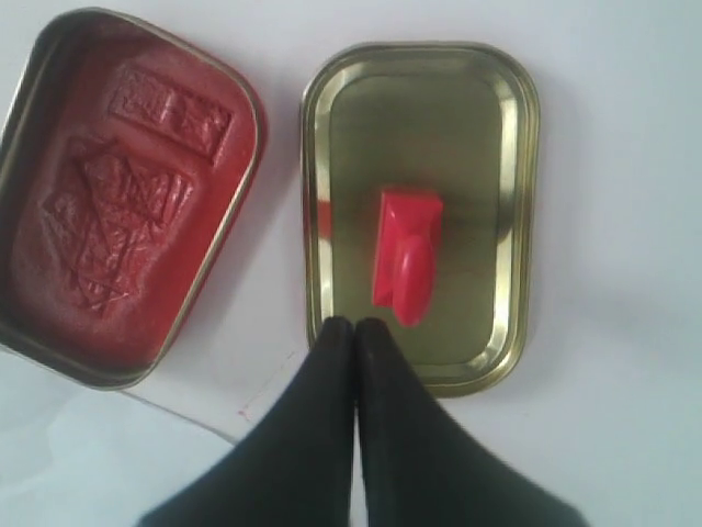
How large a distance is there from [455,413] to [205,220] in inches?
4.93

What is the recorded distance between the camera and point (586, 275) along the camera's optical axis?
0.676 feet

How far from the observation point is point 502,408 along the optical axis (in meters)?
0.218

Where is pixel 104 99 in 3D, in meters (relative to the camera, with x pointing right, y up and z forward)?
(-0.088, 0.050, 0.195)

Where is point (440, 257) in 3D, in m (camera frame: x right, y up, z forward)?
(0.035, -0.007, 0.206)

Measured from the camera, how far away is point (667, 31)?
18.9cm

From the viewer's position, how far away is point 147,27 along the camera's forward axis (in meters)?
0.183

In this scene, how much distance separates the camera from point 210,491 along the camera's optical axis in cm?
6.8

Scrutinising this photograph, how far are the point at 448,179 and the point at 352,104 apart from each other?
0.146ft

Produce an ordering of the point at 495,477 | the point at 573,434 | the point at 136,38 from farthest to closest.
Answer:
the point at 573,434 → the point at 136,38 → the point at 495,477

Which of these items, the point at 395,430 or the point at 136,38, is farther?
the point at 136,38

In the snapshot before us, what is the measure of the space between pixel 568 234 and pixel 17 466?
252 millimetres

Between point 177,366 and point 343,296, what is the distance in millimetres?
76

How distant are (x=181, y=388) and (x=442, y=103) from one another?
0.154 metres

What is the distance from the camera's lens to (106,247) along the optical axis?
0.208 m

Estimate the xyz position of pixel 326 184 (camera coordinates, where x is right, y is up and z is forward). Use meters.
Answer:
(-0.009, 0.020, 0.203)

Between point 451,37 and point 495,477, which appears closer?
point 495,477

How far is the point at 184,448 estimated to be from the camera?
0.232 meters

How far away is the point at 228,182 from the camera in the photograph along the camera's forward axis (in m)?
0.199

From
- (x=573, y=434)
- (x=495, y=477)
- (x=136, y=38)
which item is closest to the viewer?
(x=495, y=477)

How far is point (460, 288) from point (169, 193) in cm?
11.5

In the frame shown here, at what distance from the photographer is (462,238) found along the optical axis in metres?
0.204
